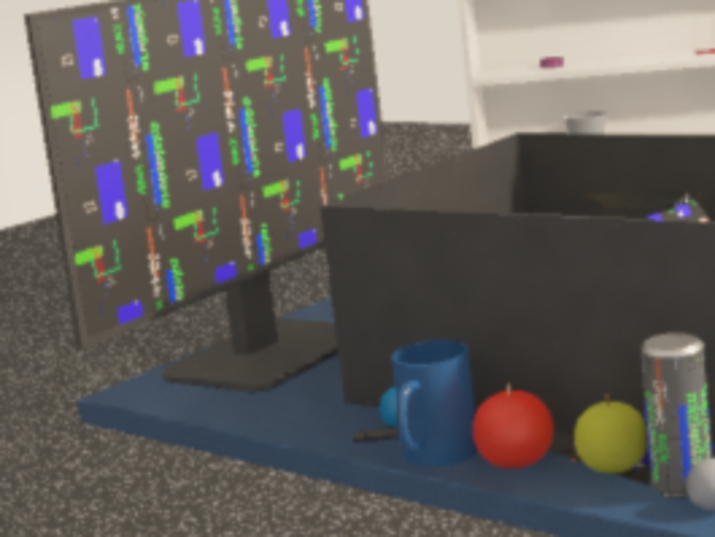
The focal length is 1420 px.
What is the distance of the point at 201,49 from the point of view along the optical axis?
1.630 m

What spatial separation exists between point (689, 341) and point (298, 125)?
0.719 meters

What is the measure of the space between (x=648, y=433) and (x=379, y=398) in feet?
1.264

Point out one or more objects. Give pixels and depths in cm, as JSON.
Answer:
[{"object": "mug", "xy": [435, 403], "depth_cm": 134.5}, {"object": "ball", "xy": [710, 484], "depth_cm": 116.5}, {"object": "monitor", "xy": [206, 155], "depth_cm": 164.8}]

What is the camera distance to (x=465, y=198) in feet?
5.640

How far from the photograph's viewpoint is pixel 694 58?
2835mm

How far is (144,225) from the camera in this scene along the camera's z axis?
62.12 inches

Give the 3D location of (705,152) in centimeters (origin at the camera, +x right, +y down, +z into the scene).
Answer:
(41.2, -13.6, 164.9)

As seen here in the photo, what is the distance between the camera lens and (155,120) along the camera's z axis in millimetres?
1580

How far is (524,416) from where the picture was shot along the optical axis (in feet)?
4.264

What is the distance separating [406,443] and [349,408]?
0.226m

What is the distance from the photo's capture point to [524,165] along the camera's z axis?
5.944 feet

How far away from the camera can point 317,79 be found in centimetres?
180.1

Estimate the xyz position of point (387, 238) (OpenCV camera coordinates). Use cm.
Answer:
(3.1, -3.1, 146.8)
